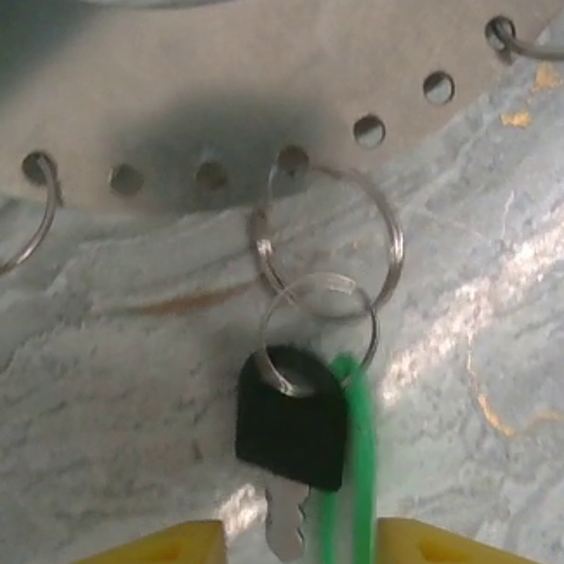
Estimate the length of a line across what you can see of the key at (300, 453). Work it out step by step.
Real size ≈ 1.7 cm
Opposite edges: (236, 453), (346, 453)
Size in pixels = 346 − 236 = 110 px
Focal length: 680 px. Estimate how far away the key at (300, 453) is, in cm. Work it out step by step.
Distance = focal length × real size ÷ size in pixels = 680 × 1.7 ÷ 110 = 10.5 cm
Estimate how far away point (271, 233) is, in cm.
10.3
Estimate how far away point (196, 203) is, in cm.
10.0
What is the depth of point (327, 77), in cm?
9.9
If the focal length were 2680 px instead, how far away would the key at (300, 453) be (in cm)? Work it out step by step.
Distance = focal length × real size ÷ size in pixels = 2680 × 1.7 ÷ 110 = 41.4 cm
